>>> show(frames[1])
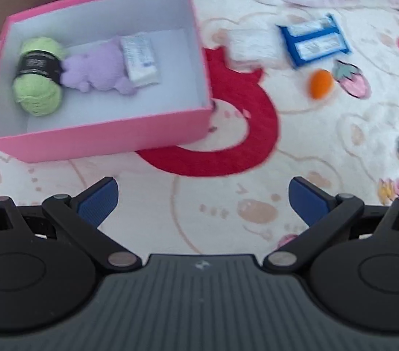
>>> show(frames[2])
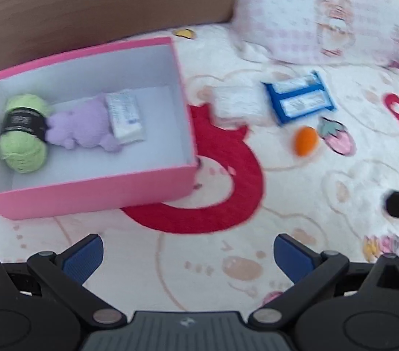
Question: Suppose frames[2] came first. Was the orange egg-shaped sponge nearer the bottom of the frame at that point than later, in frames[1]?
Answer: Yes.

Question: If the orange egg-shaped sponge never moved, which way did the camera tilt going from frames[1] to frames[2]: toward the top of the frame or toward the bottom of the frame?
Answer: Toward the top of the frame.

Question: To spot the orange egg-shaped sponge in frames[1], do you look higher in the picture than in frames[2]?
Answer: Yes.

